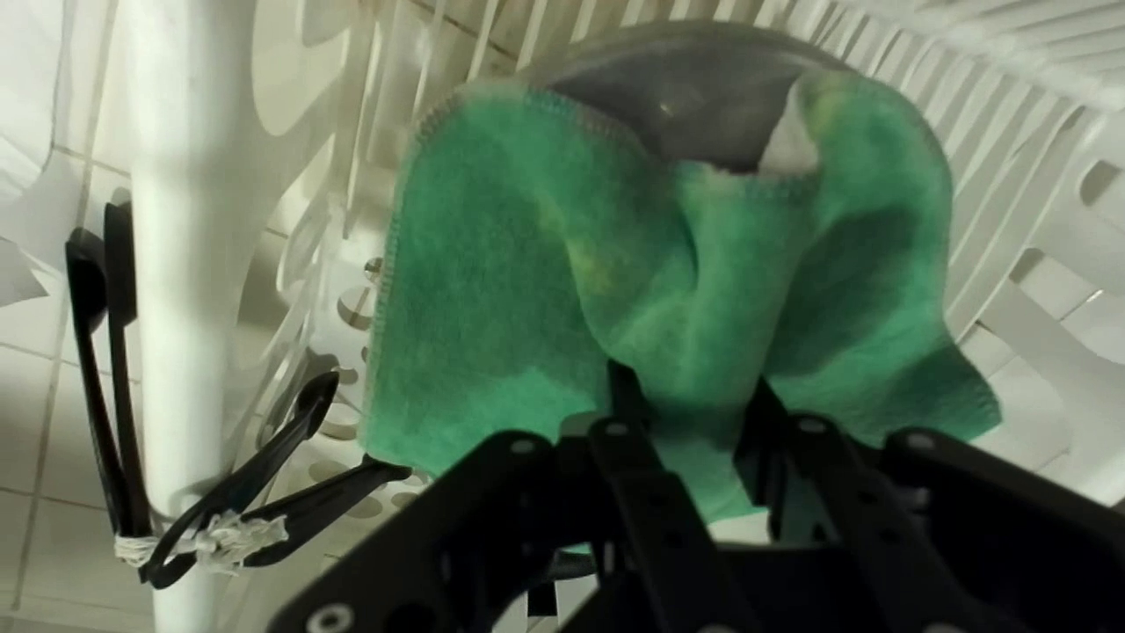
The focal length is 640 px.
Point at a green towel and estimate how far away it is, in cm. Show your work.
Position in the image: (584, 253)
Edge pixels: (376, 310), (942, 289)
Span in the image = √((942 − 376)² + (310 − 289)²) = 566 px
Real span ≈ 13.3 cm
Depth = focal length × real span ÷ span in the image = 640 × 13.3 ÷ 566 = 15.0 cm
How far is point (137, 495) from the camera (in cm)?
20.0
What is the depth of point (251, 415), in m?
0.220
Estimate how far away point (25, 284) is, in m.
0.261
